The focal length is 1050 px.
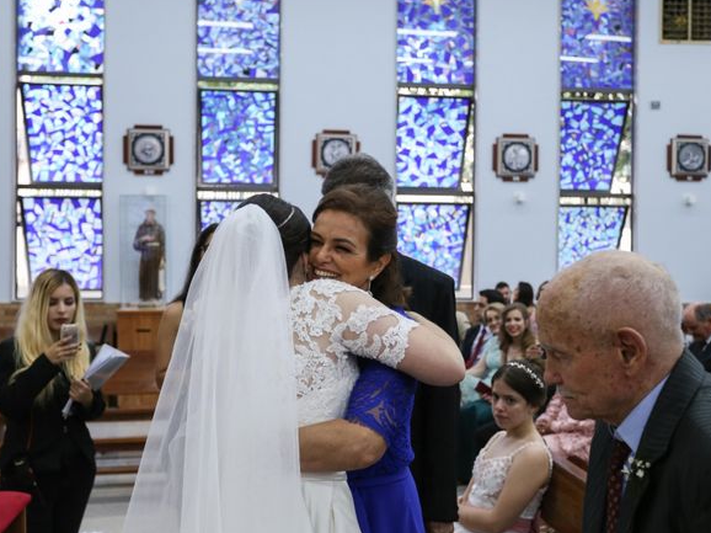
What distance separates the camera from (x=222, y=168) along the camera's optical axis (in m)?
14.5

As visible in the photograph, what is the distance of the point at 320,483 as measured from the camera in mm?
2211

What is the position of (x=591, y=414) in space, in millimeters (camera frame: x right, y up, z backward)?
(377, -236, -1673)

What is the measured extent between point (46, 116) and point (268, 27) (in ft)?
10.7

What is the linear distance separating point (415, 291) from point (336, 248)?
2.66 feet

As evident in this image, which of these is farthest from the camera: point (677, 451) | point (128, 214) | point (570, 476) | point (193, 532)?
point (128, 214)

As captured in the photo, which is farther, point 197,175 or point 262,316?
point 197,175

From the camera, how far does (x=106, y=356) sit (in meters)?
4.06

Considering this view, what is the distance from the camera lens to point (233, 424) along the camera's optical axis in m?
2.14

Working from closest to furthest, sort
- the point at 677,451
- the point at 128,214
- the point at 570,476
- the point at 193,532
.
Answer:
the point at 677,451 → the point at 193,532 → the point at 570,476 → the point at 128,214

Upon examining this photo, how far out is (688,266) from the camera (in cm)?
1536

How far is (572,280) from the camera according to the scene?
1628mm

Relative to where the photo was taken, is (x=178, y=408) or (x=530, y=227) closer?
(x=178, y=408)

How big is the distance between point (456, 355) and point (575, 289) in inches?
21.9

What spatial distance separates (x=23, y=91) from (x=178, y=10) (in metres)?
2.34

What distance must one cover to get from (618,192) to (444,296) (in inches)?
508

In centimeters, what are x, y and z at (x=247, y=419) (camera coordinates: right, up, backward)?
(-22, -31, -213)

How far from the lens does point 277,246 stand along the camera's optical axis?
2201 millimetres

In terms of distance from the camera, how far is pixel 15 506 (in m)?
3.55

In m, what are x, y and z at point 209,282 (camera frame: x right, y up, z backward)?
(-0.31, -0.03, -2.20)

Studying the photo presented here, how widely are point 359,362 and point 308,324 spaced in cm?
14

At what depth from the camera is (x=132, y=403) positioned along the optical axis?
11743 mm

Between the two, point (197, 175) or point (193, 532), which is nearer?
point (193, 532)
